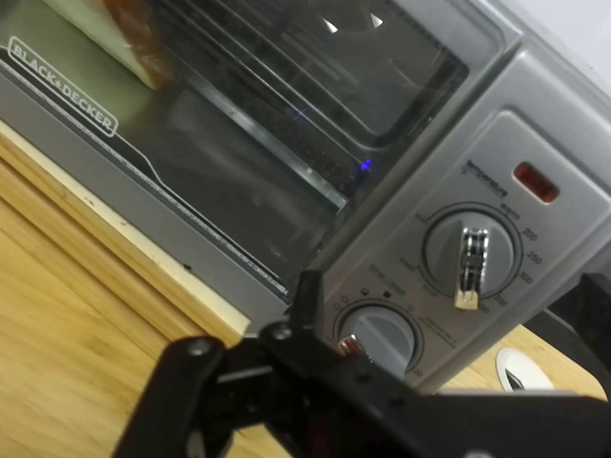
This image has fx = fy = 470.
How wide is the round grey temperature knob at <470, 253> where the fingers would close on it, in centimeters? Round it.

4 centimeters

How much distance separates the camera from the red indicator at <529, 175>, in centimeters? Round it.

19 centimeters

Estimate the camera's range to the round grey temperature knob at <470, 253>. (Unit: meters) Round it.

0.19 meters

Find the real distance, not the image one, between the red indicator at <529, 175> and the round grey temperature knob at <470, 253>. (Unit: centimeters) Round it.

4 centimeters

